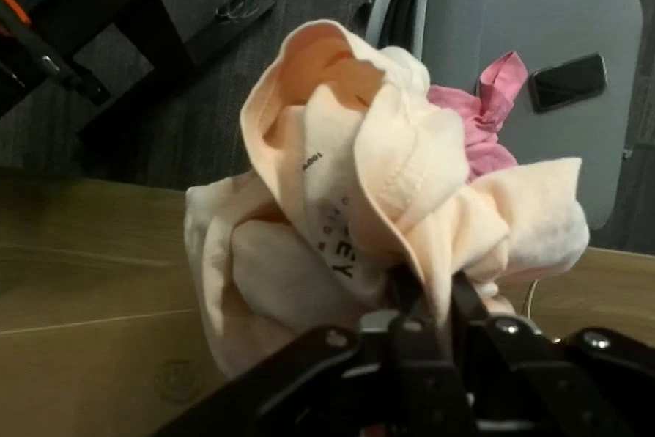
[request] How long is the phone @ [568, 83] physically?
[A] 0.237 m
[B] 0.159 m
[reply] [B]
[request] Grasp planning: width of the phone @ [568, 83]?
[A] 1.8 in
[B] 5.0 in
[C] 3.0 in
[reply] [C]
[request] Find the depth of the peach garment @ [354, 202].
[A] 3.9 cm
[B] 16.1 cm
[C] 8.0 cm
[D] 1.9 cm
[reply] [B]
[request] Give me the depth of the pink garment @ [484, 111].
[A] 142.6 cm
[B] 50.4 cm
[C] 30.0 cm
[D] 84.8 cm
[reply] [B]
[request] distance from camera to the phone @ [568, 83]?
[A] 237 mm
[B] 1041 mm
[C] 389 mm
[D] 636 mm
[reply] [B]
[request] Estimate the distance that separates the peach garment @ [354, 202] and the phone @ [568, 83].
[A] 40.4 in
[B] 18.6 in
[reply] [A]
